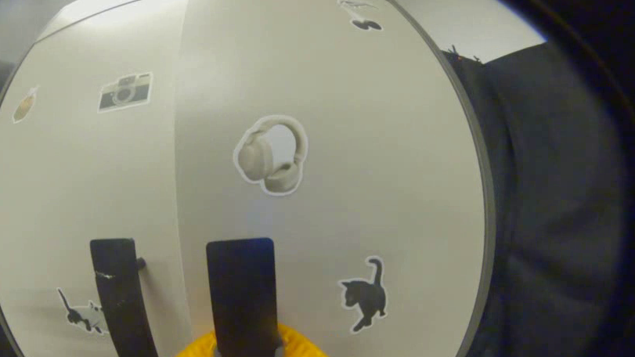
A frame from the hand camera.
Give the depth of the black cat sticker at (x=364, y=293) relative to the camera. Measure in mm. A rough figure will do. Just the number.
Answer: 146
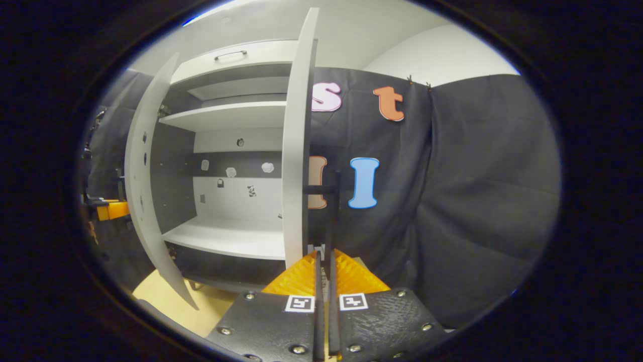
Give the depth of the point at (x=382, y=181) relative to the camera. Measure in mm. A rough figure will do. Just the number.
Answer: 785
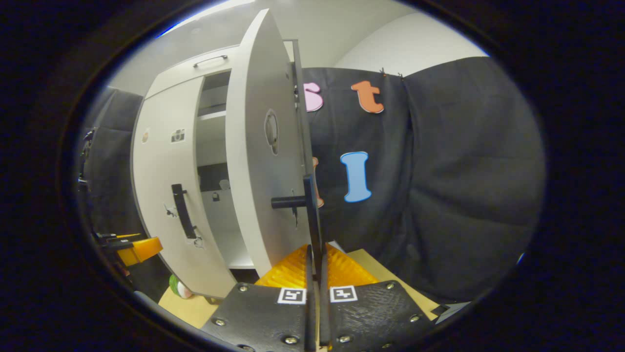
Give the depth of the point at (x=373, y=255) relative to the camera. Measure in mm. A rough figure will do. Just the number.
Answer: 908
